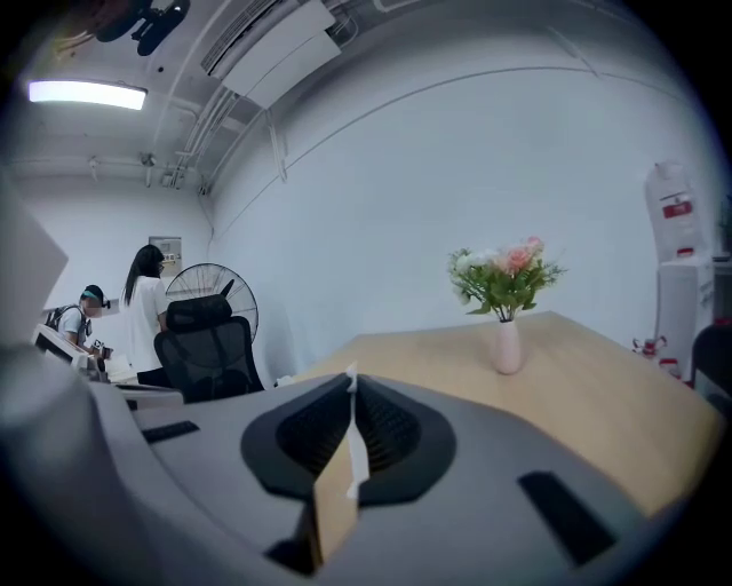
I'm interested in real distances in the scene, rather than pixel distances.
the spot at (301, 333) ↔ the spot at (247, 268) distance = 0.92 meters
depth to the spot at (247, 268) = 1.54 meters
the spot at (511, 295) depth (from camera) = 0.28 meters
